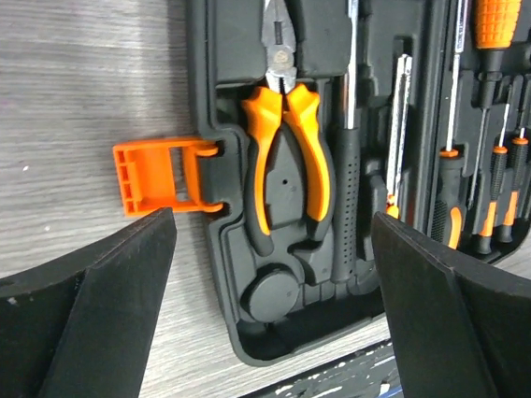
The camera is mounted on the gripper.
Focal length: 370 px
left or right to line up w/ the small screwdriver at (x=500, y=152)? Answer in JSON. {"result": "right"}
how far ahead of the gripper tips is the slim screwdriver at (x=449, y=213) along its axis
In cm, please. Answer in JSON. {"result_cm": 6.5}
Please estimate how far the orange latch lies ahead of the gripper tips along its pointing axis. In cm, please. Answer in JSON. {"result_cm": 3.6}
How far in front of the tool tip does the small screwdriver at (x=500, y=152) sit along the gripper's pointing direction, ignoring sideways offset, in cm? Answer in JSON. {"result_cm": 11.6}
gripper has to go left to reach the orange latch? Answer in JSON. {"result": true}
